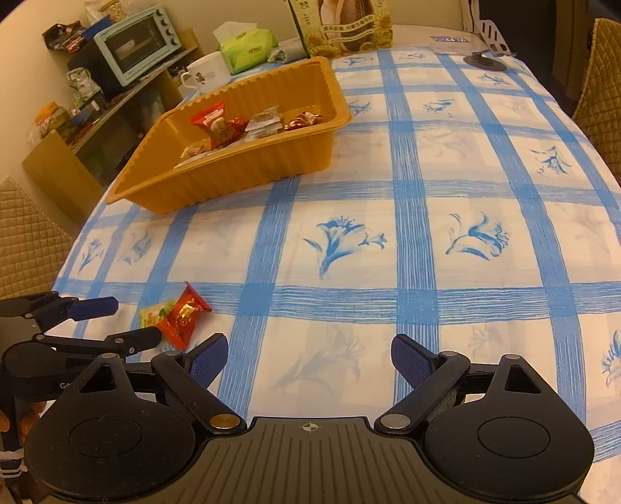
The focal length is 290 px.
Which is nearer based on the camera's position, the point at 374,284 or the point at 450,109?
the point at 374,284

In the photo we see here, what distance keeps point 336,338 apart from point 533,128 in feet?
1.153

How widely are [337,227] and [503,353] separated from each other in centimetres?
16.3

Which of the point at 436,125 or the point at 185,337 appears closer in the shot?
the point at 185,337

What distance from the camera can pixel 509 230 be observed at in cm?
19.7

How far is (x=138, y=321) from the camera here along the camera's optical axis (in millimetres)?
244

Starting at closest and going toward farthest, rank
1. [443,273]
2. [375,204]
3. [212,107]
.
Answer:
[443,273] < [375,204] < [212,107]

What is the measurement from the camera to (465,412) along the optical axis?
5.5 centimetres

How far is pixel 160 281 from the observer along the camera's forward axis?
26.3cm

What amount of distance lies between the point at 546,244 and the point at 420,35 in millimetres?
656

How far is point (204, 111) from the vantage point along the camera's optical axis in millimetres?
326

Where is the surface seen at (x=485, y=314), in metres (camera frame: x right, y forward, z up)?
(0.120, 0.170, -0.032)

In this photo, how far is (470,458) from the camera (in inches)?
1.61

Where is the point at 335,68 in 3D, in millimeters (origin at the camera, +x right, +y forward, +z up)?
(48, 449, 376)

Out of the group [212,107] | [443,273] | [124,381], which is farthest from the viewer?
[212,107]

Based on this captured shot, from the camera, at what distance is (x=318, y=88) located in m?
0.344

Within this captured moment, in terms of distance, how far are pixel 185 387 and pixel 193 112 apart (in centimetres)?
43.1

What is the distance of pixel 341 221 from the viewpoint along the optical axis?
0.244 m

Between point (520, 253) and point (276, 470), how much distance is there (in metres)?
0.227

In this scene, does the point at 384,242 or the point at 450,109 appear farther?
the point at 450,109

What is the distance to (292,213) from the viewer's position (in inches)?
10.29

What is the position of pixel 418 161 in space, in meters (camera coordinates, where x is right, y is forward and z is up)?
(0.108, 0.262, 0.106)

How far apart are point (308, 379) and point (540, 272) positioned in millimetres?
191
